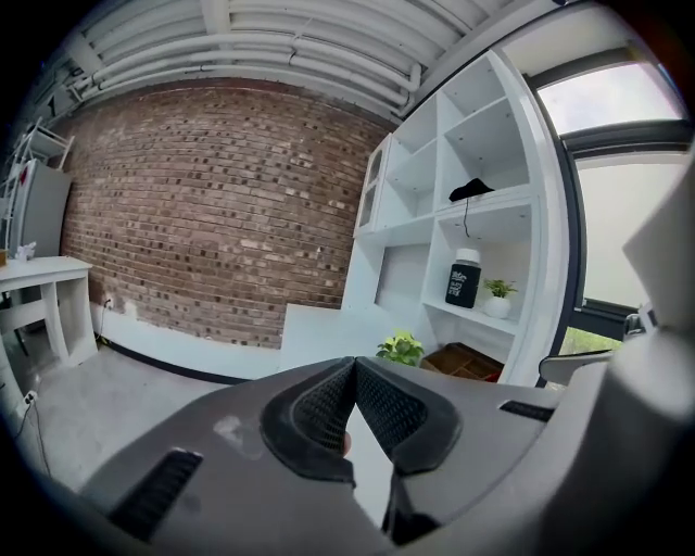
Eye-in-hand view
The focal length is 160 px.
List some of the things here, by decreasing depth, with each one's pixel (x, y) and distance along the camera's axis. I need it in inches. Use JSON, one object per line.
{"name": "green leafy plant", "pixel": [403, 349], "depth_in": 15.1}
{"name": "brown wooden box", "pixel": [458, 359], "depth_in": 14.8}
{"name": "green leafy plant", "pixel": [500, 288], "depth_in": 10.7}
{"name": "small white potted plant", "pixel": [497, 306], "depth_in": 10.4}

